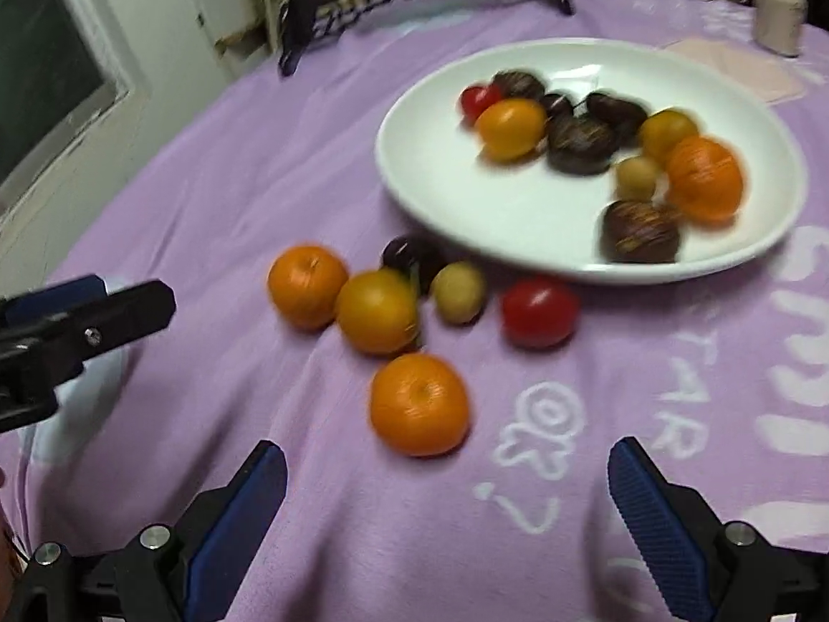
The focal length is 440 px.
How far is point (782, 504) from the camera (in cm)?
12.1
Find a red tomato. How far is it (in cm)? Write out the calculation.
Position in the image: (537, 307)
Edges: (502, 313), (578, 313)
Size in the image = 578 - 502 = 76 px
Physical size ~ 3.0 cm
Distance = focal length * physical size / size in the image = 440 * 3.0 / 76 = 17.4 cm
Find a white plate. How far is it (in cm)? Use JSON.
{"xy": [534, 217], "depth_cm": 22.0}
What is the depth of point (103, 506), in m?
0.17
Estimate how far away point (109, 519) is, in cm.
16.0
